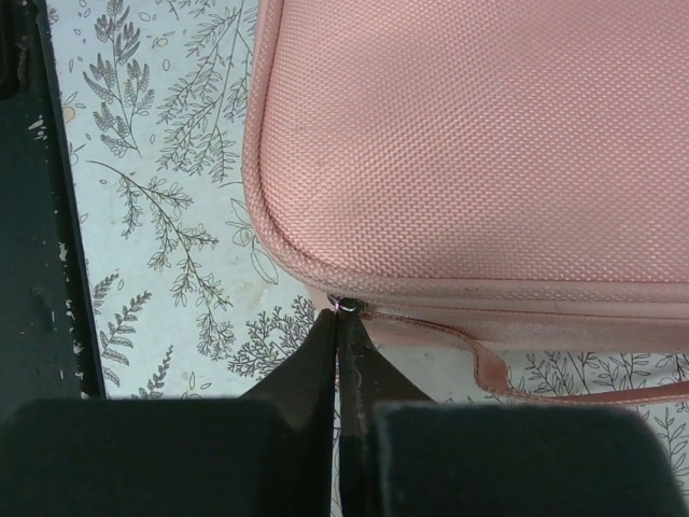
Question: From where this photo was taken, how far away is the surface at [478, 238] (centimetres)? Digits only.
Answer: 11

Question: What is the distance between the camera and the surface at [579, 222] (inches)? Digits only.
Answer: 4

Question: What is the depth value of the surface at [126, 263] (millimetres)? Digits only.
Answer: 225

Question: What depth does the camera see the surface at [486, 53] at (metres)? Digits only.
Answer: 0.13

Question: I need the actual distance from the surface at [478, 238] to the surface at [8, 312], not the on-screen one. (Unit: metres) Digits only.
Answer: 0.22

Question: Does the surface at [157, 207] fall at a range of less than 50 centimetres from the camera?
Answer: Yep.

